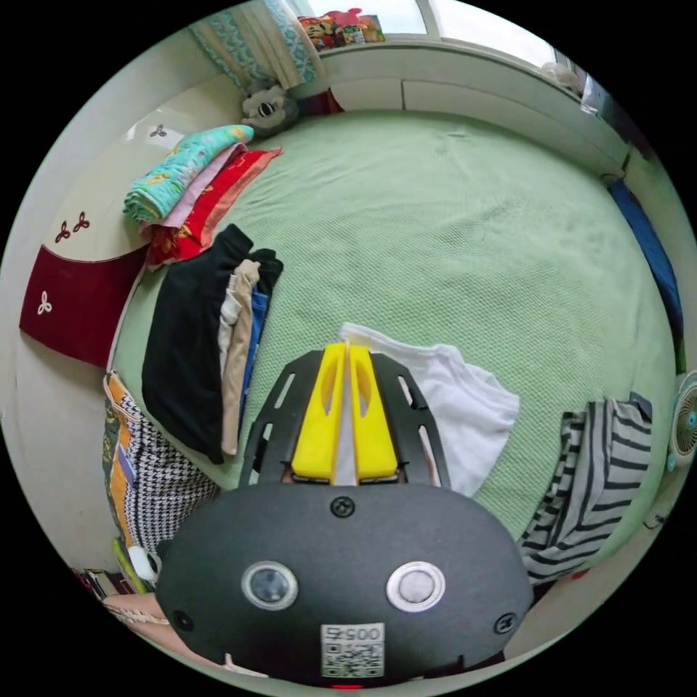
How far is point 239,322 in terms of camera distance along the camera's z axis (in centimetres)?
28.0

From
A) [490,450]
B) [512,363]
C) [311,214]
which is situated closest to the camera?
[490,450]

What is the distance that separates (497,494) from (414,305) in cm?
30.4

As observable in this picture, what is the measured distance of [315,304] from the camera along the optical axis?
328mm

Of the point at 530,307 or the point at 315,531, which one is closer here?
the point at 315,531

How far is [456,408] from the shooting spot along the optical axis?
221mm

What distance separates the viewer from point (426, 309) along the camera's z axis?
0.929 feet

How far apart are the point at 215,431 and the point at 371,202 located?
527 millimetres

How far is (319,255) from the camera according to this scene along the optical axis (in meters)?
0.354

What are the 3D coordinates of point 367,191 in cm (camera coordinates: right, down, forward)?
(4.2, -35.7, 38.2)

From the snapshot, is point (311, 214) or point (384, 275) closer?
point (384, 275)

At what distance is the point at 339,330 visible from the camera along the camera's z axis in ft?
1.002

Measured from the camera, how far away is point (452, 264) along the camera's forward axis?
11.38 inches

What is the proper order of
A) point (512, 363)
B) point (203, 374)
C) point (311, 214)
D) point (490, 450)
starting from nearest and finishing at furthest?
point (490, 450) < point (512, 363) < point (203, 374) < point (311, 214)

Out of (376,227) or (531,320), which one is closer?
(531,320)

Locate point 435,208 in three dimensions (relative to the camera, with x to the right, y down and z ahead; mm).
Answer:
(174, -283, 330)

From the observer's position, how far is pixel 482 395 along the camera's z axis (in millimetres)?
221

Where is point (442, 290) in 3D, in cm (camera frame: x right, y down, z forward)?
(14.3, -8.9, 28.3)

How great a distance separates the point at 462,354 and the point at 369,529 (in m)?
0.267

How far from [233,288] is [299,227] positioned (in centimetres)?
22.5

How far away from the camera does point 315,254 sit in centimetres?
35.7

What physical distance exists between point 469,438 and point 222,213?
0.870 m

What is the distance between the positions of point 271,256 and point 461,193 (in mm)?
426
